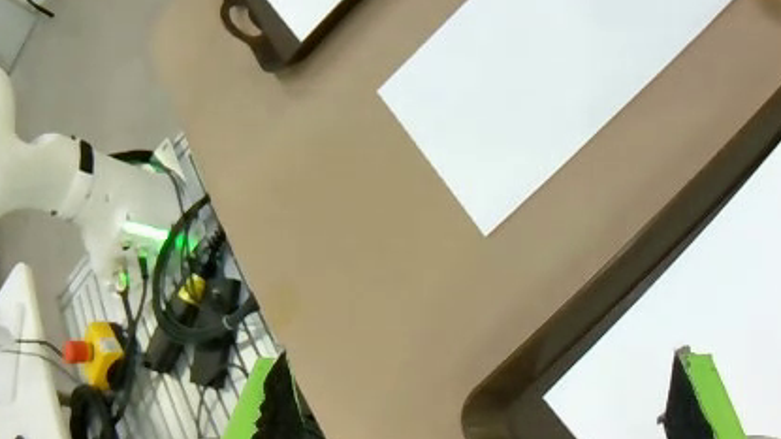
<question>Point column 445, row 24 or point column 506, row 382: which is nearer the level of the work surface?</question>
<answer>point column 445, row 24</answer>
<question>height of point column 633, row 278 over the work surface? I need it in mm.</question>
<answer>15</answer>
